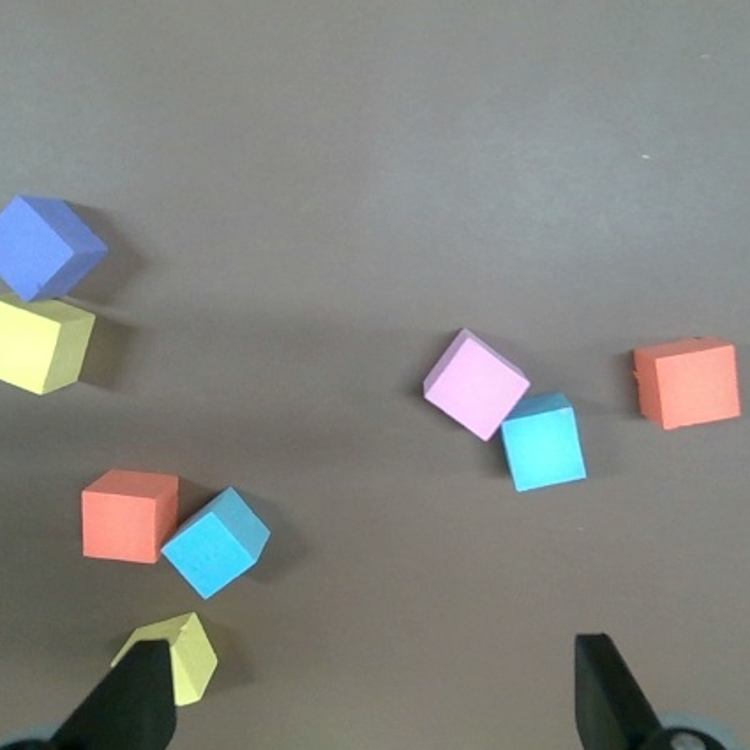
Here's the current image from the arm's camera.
### Distance between end-effector fingertips and the orange block near [685, 376]?
(a) 9.7 cm (b) 43.9 cm (c) 20.6 cm
(b)

